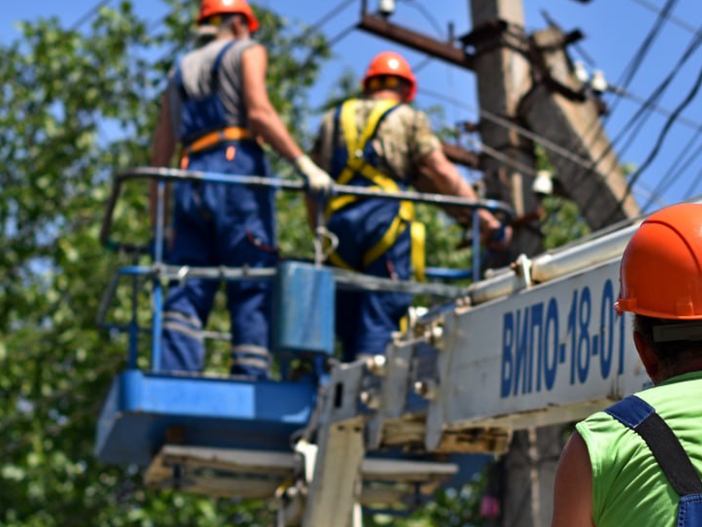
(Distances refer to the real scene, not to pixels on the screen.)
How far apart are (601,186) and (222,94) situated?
5.30 metres

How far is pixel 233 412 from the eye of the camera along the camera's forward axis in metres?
14.1

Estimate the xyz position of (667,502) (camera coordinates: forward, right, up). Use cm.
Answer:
(437, 45, -34)

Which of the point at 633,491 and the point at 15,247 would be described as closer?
the point at 633,491

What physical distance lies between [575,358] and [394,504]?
17.7 feet

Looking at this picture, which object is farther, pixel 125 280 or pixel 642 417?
pixel 125 280

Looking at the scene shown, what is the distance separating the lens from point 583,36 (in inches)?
810

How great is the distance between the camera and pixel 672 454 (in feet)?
14.4

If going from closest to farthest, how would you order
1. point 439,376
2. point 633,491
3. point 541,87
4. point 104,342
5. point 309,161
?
point 633,491 < point 439,376 < point 309,161 < point 541,87 < point 104,342

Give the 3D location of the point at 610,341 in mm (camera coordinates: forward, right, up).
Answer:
(9324, 788, -236)

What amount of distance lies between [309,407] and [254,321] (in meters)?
0.85

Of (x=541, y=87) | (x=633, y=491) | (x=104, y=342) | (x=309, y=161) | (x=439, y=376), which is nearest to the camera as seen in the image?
(x=633, y=491)

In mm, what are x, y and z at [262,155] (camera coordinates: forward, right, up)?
(15491, -447, 542)

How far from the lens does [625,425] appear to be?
4475 mm

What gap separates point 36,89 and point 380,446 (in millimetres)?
16156

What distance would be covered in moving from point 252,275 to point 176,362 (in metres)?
0.71

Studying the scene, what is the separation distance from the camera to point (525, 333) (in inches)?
407

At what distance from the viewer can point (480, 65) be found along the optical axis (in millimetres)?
21197

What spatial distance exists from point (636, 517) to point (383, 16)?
67.5 feet

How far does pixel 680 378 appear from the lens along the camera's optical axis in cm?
472

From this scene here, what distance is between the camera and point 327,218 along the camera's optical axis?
15.5 metres

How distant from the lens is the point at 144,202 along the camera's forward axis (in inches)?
1011

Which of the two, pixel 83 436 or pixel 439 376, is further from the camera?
pixel 83 436
